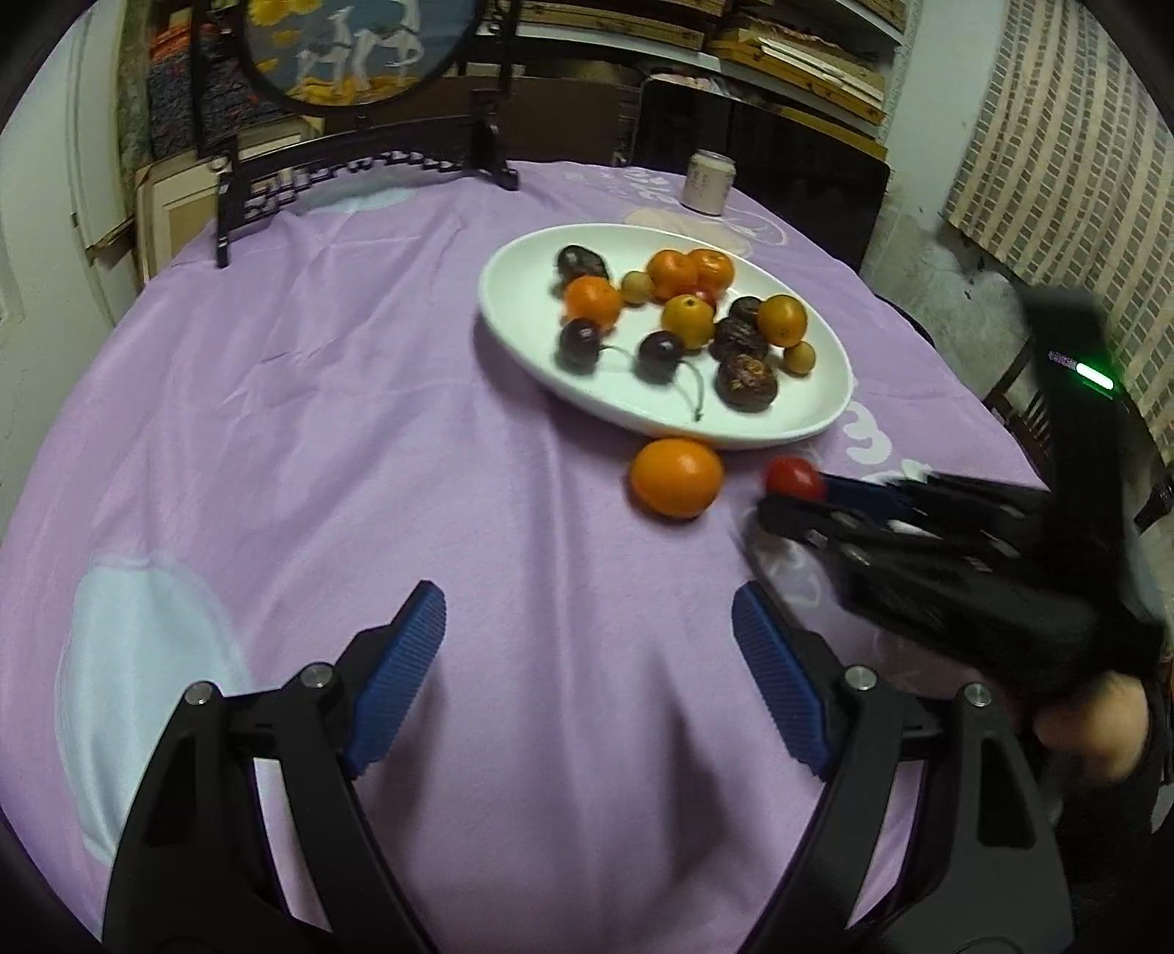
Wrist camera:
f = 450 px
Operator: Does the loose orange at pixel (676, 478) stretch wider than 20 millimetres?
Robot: yes
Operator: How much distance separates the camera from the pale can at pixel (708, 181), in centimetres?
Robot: around 51.5 centimetres
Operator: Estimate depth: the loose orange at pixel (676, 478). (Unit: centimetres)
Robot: around 18.7 centimetres
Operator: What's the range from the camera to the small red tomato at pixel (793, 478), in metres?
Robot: around 0.183 metres
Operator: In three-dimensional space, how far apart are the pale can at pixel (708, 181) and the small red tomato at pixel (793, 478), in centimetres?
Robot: around 52.2 centimetres
